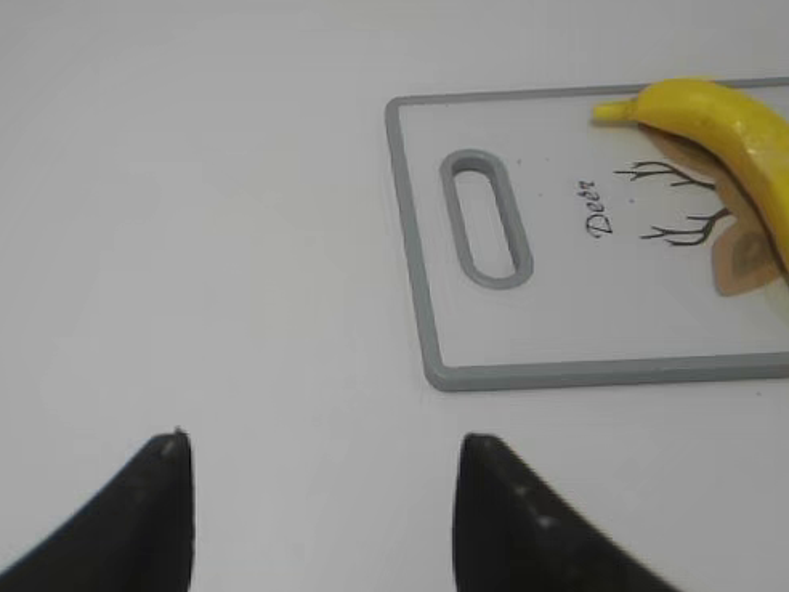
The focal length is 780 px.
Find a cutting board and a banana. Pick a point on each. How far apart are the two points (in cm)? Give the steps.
Cutting board: pixel (581, 252), depth ≈ 44.0 cm
Banana: pixel (773, 164), depth ≈ 43.5 cm
Difference in the image plane ≈ 11.3 cm
Depth difference = 44.0 - 43.5 = 0.5 cm
Straight-line distance = √(difference in the image plane² + depth difference²) = √(11.3² + 0.5²) = 11.3 cm
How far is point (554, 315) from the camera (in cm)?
41.4
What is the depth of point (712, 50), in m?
0.560
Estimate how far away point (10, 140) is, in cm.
52.8
